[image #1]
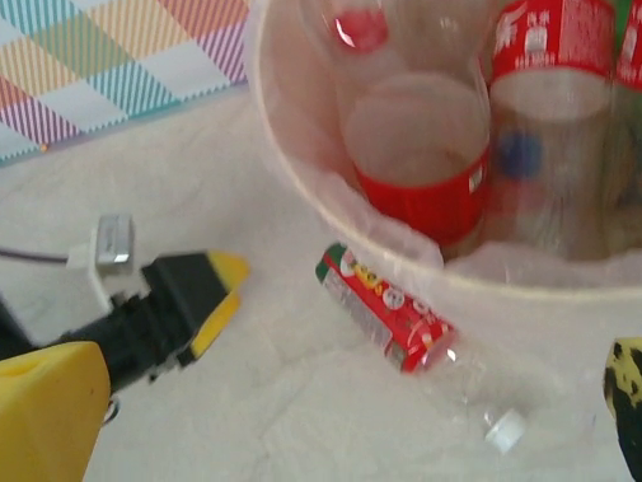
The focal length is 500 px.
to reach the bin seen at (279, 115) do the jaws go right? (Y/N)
N
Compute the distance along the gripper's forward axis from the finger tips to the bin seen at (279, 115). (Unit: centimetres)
approximately 13.6 cm
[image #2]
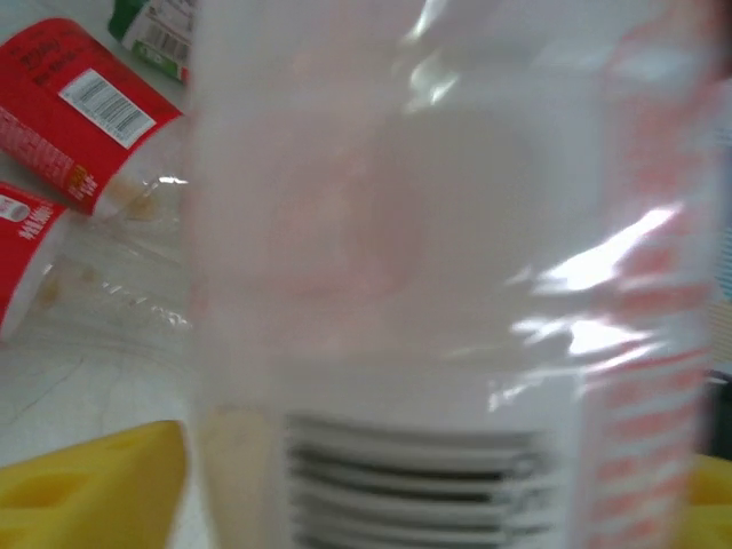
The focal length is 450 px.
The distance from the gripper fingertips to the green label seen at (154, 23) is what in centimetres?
approximately 26.7 cm
